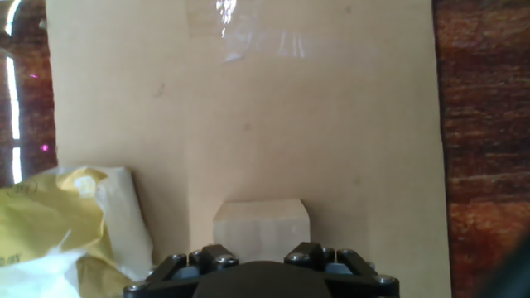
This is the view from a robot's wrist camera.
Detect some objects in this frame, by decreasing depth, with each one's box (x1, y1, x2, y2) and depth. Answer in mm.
1. brown cardboard sheet: [46, 0, 450, 297]; 285 mm
2. yellow white plastic bag: [0, 167, 152, 298]; 237 mm

